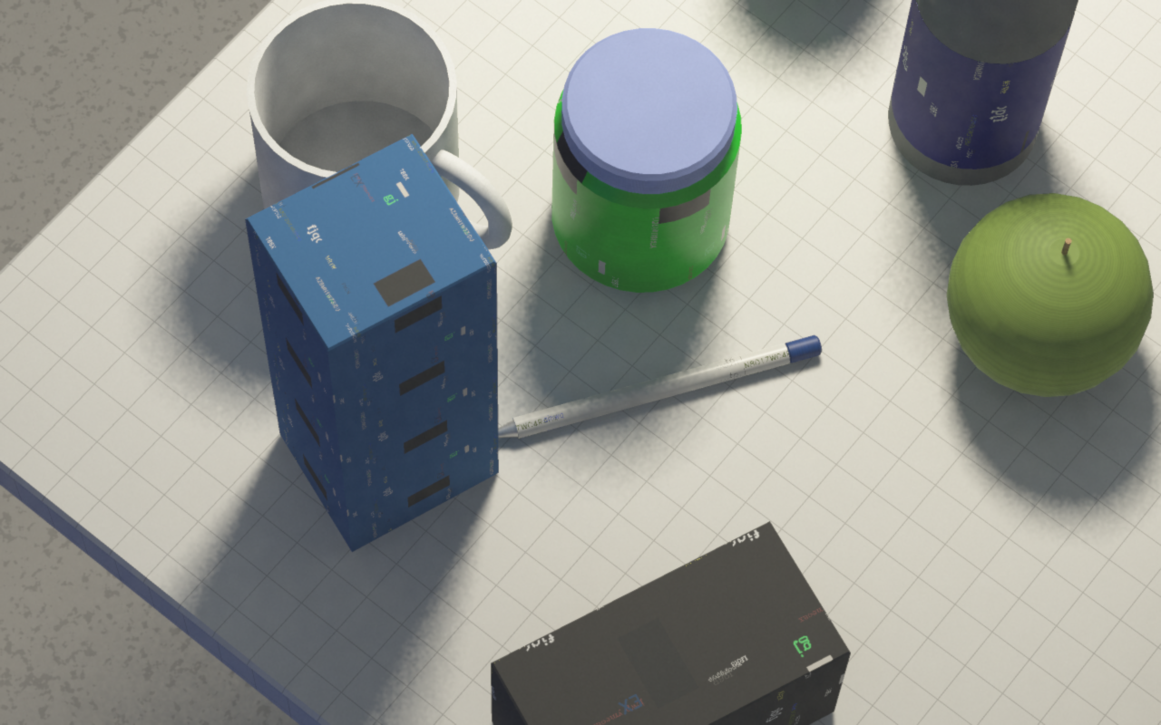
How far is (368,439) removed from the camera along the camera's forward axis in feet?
4.038

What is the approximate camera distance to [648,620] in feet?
4.051

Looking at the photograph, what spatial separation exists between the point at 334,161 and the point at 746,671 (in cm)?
31.2

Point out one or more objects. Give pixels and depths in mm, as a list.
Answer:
- mug (358, 101): 1404 mm
- jar (645, 159): 1283 mm

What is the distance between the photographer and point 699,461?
52.77 inches

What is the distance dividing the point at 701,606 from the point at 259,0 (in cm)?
125.6

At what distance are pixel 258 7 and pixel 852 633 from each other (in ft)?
3.960

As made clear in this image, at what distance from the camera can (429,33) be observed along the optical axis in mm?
1326

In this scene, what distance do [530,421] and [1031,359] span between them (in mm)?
207

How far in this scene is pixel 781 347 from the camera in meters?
1.353

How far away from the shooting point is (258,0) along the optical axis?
2.405 metres

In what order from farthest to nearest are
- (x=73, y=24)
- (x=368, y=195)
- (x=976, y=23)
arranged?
(x=73, y=24) > (x=976, y=23) > (x=368, y=195)

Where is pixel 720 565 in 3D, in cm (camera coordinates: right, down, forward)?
(5.4, 7.9, 124.5)

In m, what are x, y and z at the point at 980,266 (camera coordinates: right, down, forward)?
(0.162, -0.039, 1.308)

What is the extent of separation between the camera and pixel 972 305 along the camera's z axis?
1310 millimetres

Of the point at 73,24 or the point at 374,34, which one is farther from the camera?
the point at 73,24

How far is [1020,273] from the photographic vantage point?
51.05 inches
